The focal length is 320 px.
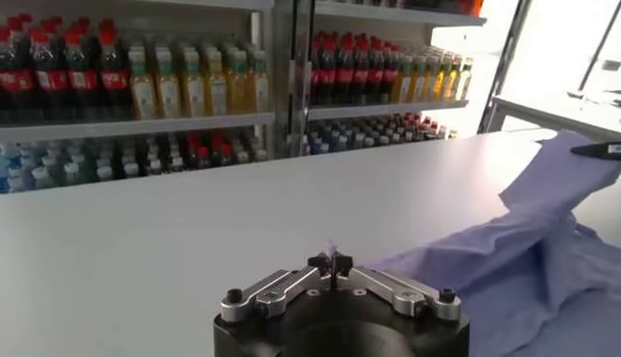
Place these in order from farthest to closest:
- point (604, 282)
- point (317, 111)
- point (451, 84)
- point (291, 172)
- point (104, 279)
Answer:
point (451, 84) → point (317, 111) → point (291, 172) → point (604, 282) → point (104, 279)

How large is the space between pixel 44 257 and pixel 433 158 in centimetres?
68.5

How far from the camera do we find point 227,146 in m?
1.10

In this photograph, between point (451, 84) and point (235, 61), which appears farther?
point (451, 84)

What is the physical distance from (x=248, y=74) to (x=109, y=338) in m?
0.92

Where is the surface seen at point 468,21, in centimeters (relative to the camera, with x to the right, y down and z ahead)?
(66.3, -68.0, 133.5)

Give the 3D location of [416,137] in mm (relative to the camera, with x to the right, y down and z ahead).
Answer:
(490, -214, 1476)

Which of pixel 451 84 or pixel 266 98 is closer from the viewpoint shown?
pixel 266 98

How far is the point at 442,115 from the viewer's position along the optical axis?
1.89 m

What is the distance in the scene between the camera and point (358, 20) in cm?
148.2

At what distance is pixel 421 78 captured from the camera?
1344mm

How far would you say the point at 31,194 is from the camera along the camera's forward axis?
1.504 ft

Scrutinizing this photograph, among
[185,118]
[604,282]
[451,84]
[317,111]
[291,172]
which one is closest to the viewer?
[604,282]

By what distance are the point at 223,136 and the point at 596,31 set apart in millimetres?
3284

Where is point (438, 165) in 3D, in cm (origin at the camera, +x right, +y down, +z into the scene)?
(27.0, -3.9, 67.7)

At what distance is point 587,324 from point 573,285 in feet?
0.16

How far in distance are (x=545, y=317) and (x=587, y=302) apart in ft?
0.26

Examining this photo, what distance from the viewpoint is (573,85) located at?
297.8 centimetres

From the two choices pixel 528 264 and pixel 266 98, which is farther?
pixel 266 98

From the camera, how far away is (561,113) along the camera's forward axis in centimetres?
120.5

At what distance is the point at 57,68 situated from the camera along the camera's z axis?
821 mm

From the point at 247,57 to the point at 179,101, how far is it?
263 mm

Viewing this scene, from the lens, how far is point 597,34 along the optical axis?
269.9 cm
